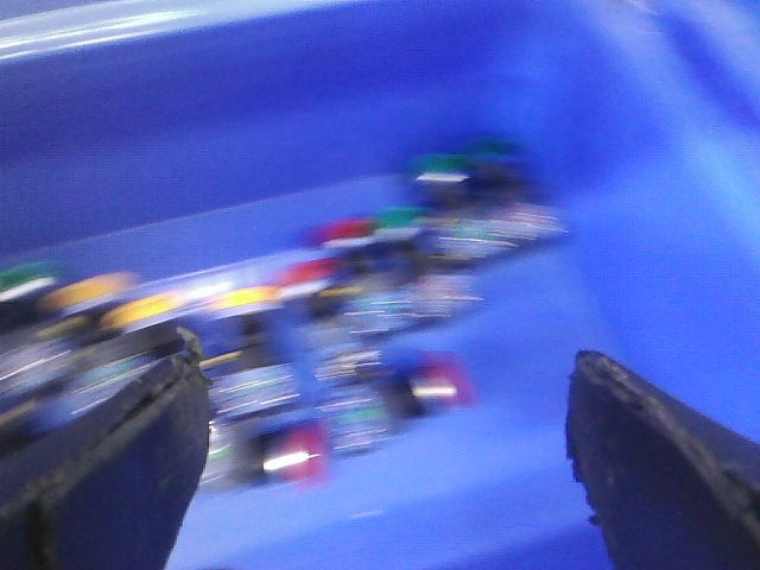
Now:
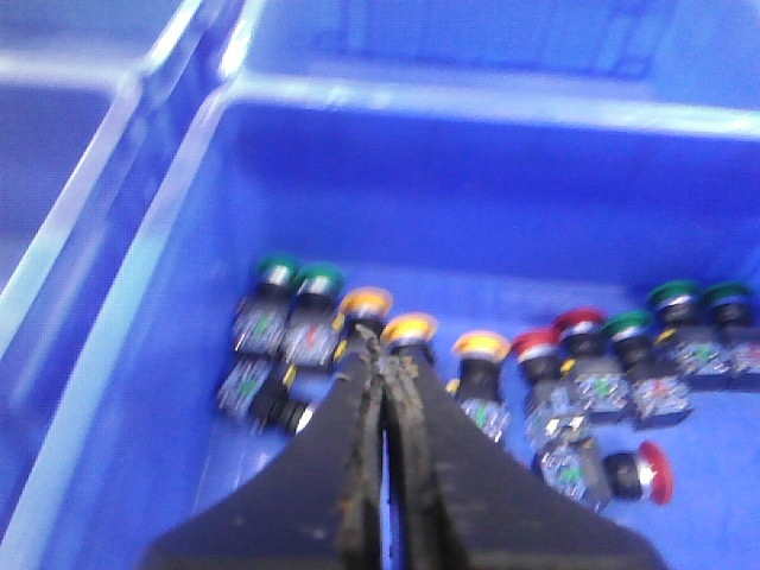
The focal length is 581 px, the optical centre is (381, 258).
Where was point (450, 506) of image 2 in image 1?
on the gripper
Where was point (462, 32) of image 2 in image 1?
out of view
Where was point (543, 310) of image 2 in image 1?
[313, 226]
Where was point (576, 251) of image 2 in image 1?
[326, 153]
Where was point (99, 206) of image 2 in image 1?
out of view
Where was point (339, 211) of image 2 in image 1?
[6, 191]
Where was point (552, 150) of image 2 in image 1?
[234, 55]
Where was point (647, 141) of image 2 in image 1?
[345, 17]
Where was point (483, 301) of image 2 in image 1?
[244, 235]
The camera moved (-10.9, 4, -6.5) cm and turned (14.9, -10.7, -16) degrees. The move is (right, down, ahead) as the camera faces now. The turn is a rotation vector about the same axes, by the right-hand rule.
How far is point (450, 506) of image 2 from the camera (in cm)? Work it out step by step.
Match in image 1: it moves with the camera, so can't triangulate
Depth ≈ 6.2 cm
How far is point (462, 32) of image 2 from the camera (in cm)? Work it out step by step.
Match in image 1: out of view, so can't triangulate
Depth ≈ 65.9 cm
